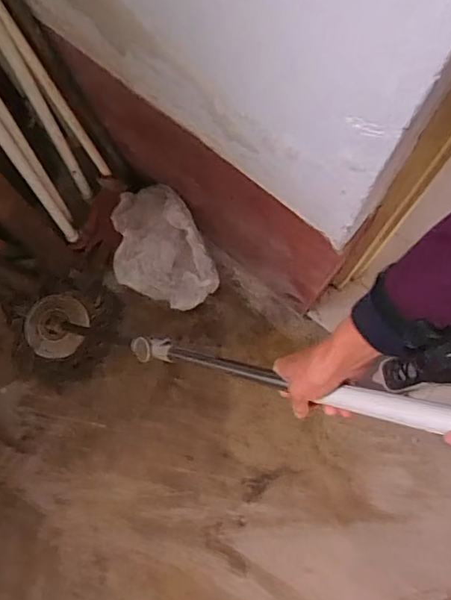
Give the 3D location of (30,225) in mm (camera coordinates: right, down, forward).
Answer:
(-438, -159, 1086)

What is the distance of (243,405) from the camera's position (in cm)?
110.5

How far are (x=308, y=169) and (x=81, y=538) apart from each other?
0.937 metres

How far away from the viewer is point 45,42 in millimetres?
862

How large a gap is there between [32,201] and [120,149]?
22.7 centimetres

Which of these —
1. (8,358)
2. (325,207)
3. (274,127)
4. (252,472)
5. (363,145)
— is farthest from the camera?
(8,358)

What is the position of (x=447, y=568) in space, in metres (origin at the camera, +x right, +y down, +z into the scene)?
(0.496, 0.600, 1.009)

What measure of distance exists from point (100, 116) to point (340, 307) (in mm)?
639

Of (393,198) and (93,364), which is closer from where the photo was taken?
(393,198)

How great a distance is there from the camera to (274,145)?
0.638m

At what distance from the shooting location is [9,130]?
3.079ft

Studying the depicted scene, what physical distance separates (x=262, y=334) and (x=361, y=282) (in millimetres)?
251

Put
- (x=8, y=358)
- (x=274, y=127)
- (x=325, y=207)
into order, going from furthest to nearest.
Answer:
(x=8, y=358) → (x=325, y=207) → (x=274, y=127)

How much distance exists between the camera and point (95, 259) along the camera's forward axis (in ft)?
3.811

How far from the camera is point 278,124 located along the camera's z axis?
1.953 ft

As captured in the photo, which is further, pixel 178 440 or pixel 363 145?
pixel 178 440

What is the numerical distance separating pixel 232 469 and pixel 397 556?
41.5 cm

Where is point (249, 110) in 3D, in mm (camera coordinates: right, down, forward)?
(27, -222, 615)

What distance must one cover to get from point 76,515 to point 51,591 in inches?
7.08

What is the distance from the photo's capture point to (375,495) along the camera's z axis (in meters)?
1.046

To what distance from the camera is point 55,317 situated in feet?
3.679

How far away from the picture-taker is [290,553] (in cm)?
102.0

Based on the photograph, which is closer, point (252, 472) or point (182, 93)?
point (182, 93)
